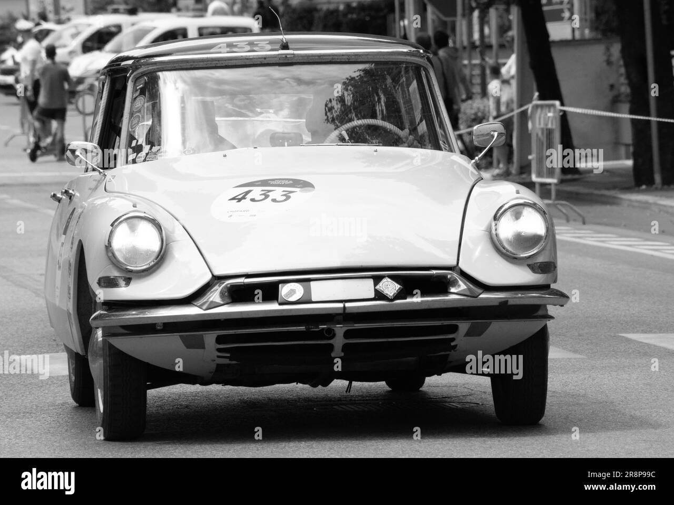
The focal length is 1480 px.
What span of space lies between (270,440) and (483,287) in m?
1.06

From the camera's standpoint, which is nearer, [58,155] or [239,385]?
[239,385]

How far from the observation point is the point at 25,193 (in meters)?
20.9

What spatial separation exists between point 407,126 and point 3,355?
3151 mm

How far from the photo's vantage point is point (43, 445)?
606 centimetres

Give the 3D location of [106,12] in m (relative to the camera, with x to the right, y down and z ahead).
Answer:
(-8.84, -9.19, 56.85)

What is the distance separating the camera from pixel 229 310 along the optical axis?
548cm

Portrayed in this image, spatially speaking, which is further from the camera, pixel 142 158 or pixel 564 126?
pixel 564 126

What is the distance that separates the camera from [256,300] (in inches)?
219

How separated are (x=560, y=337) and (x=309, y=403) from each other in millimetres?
2630

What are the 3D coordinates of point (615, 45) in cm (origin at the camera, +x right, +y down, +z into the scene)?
(458, -340, 2436)

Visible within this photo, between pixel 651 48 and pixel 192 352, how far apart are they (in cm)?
1459

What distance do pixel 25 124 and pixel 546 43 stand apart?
14.7 metres

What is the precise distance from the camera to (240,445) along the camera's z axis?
583cm

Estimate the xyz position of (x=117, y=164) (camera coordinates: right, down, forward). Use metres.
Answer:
(-1.00, -0.40, 6.76)

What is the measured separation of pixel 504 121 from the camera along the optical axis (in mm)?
22654

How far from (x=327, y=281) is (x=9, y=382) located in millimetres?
2851

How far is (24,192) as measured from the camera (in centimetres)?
2108

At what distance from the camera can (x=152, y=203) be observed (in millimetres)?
5899

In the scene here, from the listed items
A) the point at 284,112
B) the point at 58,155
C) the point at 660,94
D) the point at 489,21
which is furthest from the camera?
the point at 489,21

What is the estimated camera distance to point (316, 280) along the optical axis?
557cm
